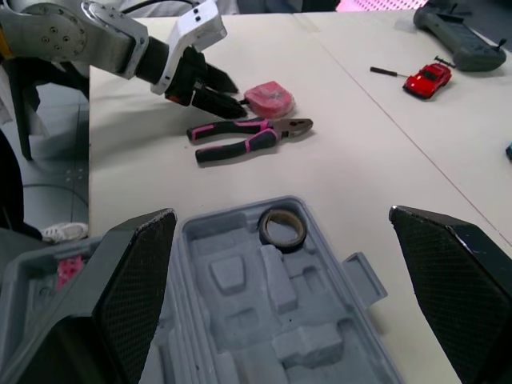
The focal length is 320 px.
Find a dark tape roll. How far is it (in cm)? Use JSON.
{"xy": [278, 215], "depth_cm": 30.1}
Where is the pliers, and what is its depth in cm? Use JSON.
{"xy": [267, 132], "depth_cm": 37.4}
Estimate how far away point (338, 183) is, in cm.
34.9
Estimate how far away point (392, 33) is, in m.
0.639
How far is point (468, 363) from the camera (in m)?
0.067
